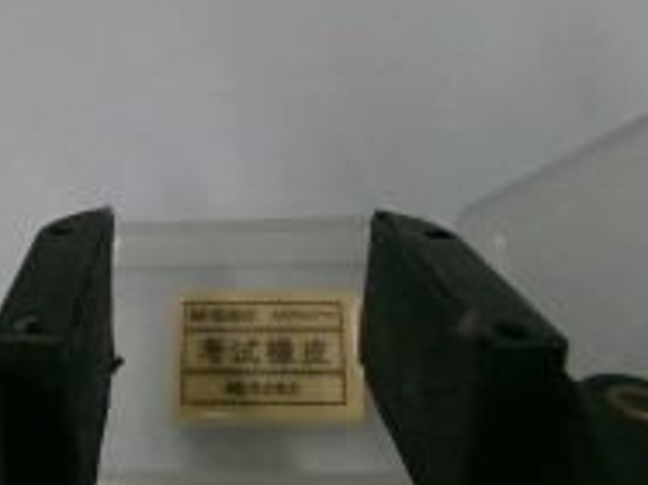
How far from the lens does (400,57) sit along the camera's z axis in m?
0.169

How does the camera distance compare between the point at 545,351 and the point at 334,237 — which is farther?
the point at 334,237

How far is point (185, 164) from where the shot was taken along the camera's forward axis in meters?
0.155

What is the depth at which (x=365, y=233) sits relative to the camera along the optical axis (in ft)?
0.504

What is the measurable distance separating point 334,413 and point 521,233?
56mm

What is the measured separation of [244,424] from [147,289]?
3.5 centimetres

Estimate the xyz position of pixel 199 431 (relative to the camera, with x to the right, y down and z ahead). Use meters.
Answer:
(-0.023, 0.035, 0.137)

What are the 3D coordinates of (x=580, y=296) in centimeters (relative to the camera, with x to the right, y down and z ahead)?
(4.6, 1.0, 15.4)

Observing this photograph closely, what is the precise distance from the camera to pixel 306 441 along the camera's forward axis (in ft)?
0.455

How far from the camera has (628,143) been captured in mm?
166

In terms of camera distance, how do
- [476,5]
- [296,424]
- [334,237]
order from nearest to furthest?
1. [296,424]
2. [334,237]
3. [476,5]

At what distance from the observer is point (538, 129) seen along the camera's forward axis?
0.544 feet

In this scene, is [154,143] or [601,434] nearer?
[601,434]

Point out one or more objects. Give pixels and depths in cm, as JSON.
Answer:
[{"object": "eraser", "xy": [272, 358], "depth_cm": 12.8}]

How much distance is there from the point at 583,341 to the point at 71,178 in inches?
4.09

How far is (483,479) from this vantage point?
7.4 cm

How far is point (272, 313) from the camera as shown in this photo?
131 millimetres

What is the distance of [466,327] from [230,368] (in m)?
0.061
